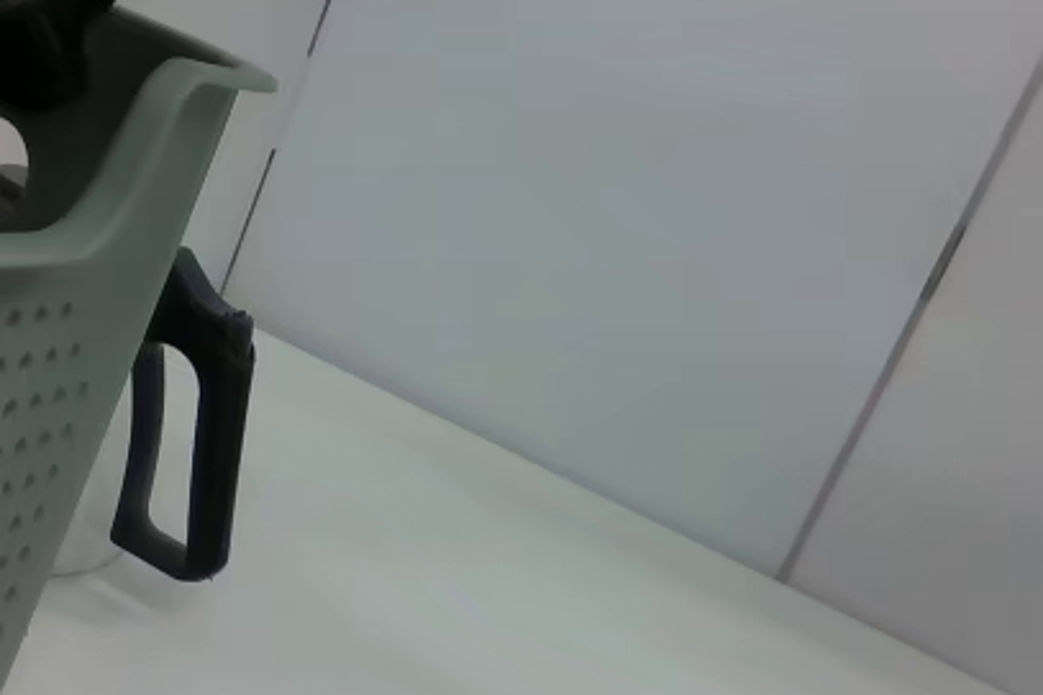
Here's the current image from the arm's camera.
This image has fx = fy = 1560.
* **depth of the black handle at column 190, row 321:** 49.8 cm
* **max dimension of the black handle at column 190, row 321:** 10.1 cm
